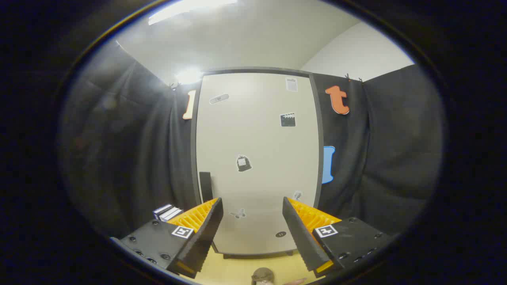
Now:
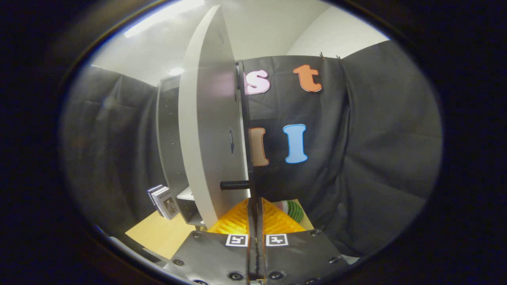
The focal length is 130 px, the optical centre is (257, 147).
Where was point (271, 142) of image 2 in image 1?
hidden
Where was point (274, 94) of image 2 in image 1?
hidden
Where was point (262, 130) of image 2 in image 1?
hidden
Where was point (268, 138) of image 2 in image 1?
hidden
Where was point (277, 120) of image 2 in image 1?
hidden
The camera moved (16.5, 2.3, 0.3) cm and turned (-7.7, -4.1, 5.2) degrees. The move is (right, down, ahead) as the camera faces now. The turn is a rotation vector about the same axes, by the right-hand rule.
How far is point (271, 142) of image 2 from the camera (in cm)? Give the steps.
In image 1: hidden, so can't triangulate
Depth: about 85.4 cm
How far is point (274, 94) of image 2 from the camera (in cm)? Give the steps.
In image 1: hidden, so can't triangulate
Depth: about 78.2 cm
